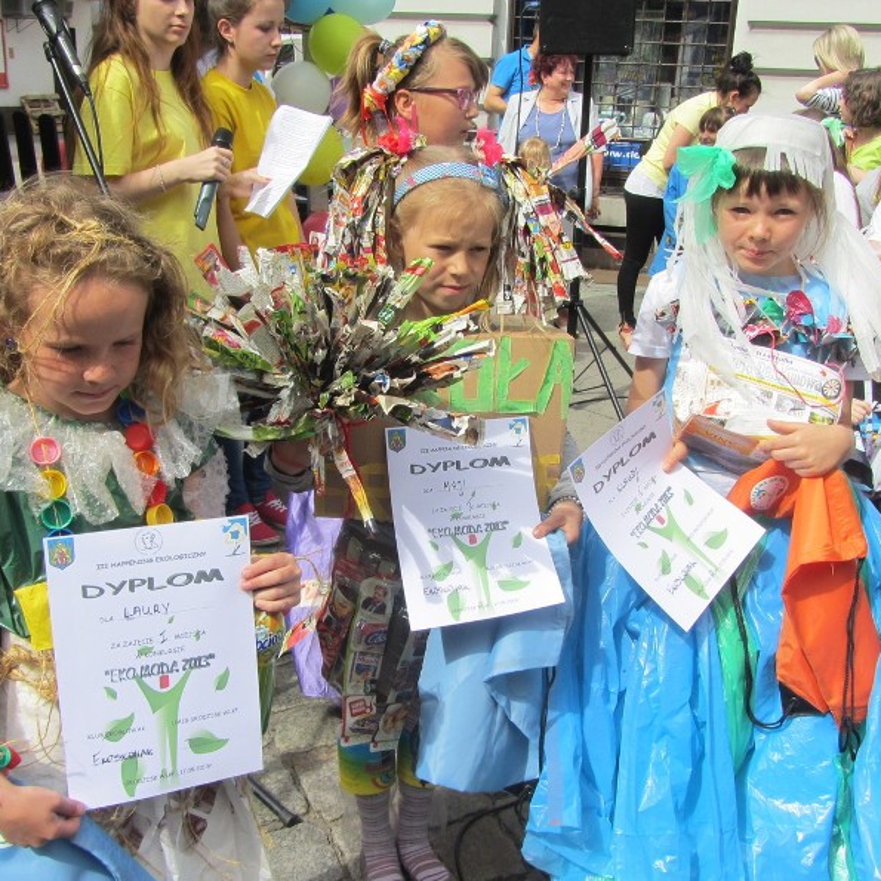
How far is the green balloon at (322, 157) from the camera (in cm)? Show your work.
Endpoints: (338, 130), (306, 186)
Actual size ≈ 32.6 cm
Apparent size = √((338 − 306)² + (186 − 130)²) = 64 px
Focal length ≈ 980 px
Depth = focal length × actual size ÷ apparent size = 980 × 32.6 ÷ 64 = 499.2 cm
